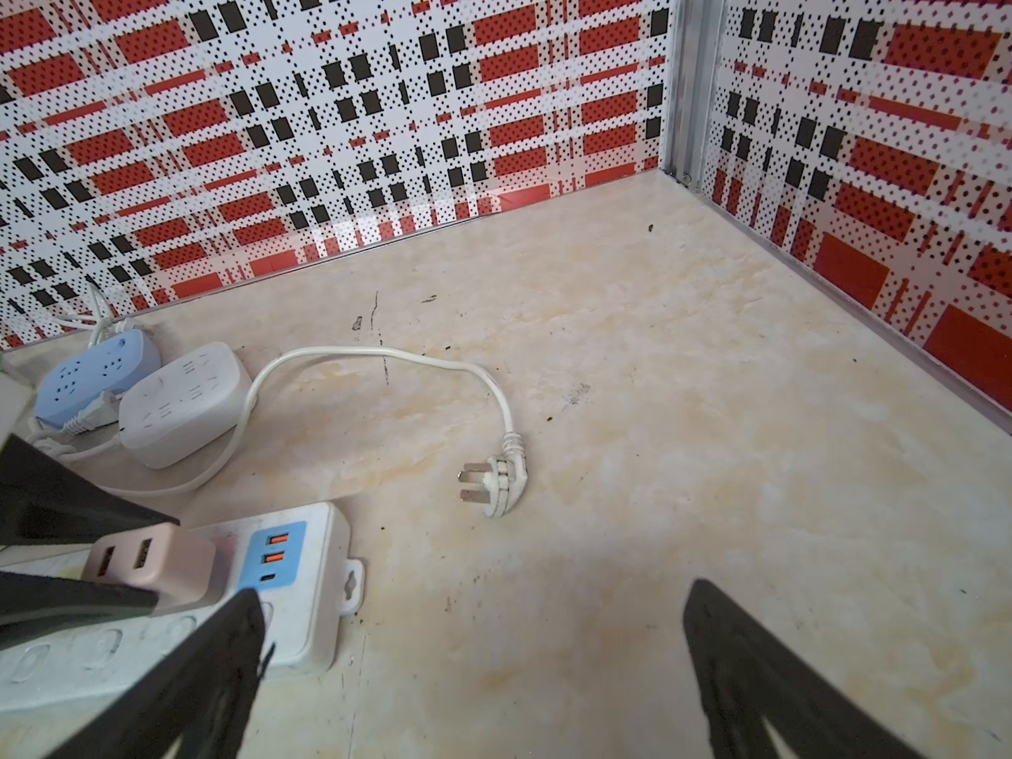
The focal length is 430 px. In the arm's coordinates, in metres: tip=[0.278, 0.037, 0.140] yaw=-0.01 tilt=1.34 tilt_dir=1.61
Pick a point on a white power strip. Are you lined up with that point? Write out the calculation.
White power strip: pixel (83, 662)
Where the gripper would land, going straight down: (531, 747)
Offset right in the picture ≈ -0.217 m
Offset up in the picture ≈ 0.036 m
Picture right, in the arm's axes = (cos(yaw), sin(yaw)) = (cos(-0.01), sin(-0.01)) = (1.000, -0.010)
Picture up, in the arm's axes = (-sin(yaw), cos(yaw)) = (0.010, 1.000)
Move = offset right × picture right + offset up × picture up = -0.217 × (1.000, -0.010) + 0.036 × (0.010, 1.000) = (-0.217, 0.038) m
Target = tip + move = (0.278, 0.037) + (-0.217, 0.038) = (0.061, 0.075) m
Length of the move = √((-0.217)² + 0.038²) = 0.220 m
Lined up (within 0.02 m)? 0.220 ≥ 0.02, so no
